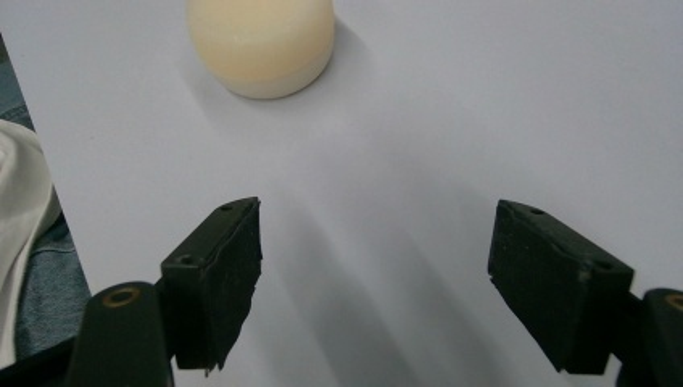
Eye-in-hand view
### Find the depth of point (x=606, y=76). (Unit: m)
0.157 m

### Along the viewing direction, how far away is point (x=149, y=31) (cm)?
19.5 cm

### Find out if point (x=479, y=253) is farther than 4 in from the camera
yes

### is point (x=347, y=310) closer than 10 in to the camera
yes

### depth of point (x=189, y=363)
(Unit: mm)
66 mm

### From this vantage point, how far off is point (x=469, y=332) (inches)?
4.6 in

